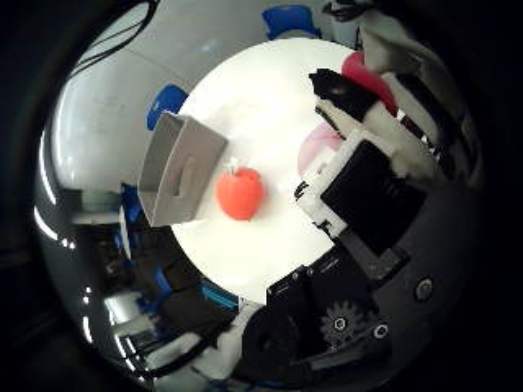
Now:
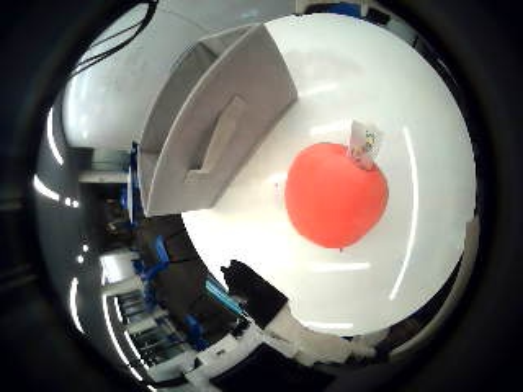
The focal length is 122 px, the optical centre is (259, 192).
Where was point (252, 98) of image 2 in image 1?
[197, 154]
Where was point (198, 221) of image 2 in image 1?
[185, 233]
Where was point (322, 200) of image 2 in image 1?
[223, 196]
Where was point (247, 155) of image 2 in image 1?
[206, 183]
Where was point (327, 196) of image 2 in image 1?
[224, 194]
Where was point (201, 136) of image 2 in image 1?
[177, 178]
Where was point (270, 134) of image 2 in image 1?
[216, 168]
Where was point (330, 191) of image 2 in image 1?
[225, 192]
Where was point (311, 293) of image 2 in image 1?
[261, 264]
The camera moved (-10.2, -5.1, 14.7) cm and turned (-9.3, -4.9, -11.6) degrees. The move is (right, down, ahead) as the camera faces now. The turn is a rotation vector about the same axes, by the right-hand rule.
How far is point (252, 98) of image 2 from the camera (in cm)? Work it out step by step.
Match in image 1: (197, 154)
Lens distortion: too large to triangulate
Depth ≈ 13.9 cm
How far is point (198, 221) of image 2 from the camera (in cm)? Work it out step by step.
Match in image 1: (185, 233)
Lens distortion: too large to triangulate
Depth ≈ 33.2 cm
